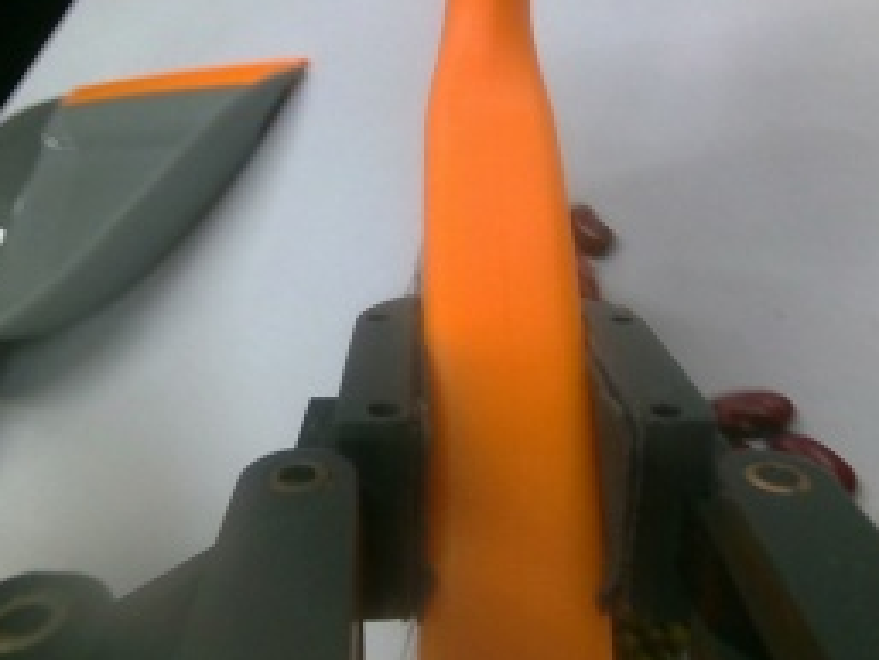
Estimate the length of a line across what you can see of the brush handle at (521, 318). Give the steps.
Actual size ≈ 2.0 cm
Endpoints: (422, 318), (583, 318)
Apparent size = 583 - 422 = 161 px
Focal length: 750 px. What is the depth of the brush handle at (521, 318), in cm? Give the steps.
Distance = focal length × actual size / apparent size = 750 × 2.0 / 161 = 9.3 cm
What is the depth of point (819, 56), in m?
0.164
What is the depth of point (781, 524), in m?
0.062
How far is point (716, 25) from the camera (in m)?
0.184
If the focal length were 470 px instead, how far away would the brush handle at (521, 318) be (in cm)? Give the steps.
Distance = focal length × actual size / apparent size = 470 × 2.0 / 161 = 5.8 cm
